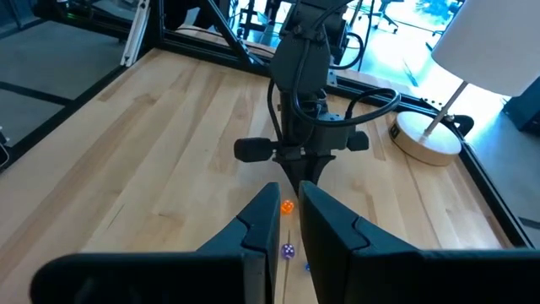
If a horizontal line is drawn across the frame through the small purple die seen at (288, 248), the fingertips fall above it.
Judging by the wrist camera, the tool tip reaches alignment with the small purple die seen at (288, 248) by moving down.
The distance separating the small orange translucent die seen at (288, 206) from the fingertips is 283mm.
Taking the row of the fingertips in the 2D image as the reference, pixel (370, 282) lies below it.
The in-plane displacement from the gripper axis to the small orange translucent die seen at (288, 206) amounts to 16mm to the right and 152mm down.
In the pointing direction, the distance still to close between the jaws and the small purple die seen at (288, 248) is 175mm.
